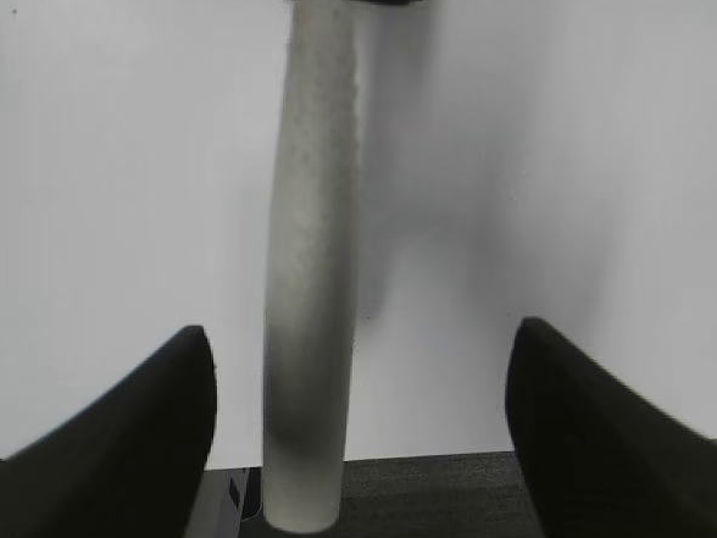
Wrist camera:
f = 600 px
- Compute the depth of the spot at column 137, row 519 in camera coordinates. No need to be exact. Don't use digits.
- three inches
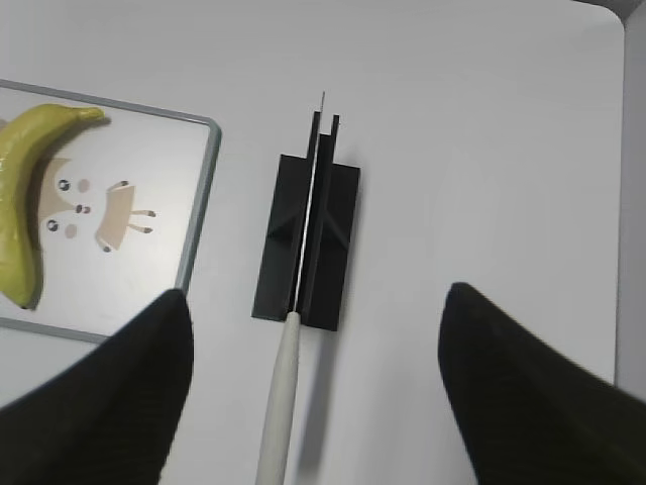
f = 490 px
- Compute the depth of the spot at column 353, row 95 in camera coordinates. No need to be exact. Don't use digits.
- nineteen inches
